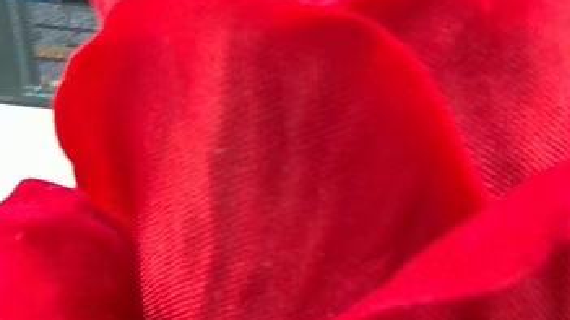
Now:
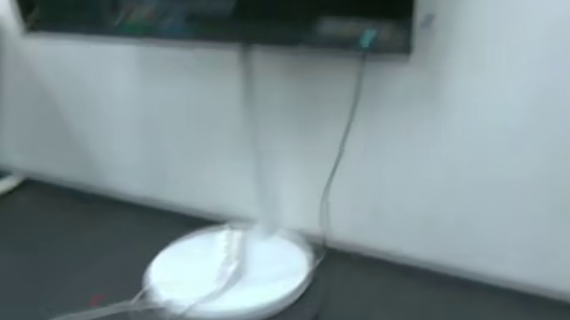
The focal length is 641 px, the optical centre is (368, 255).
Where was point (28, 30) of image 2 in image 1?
out of view
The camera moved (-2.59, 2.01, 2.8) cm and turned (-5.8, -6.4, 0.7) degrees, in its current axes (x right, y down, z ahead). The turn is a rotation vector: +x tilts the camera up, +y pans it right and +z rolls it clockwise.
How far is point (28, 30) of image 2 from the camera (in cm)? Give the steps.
Same point in image 1: out of view, so can't triangulate
Estimated depth ≈ 174.6 cm
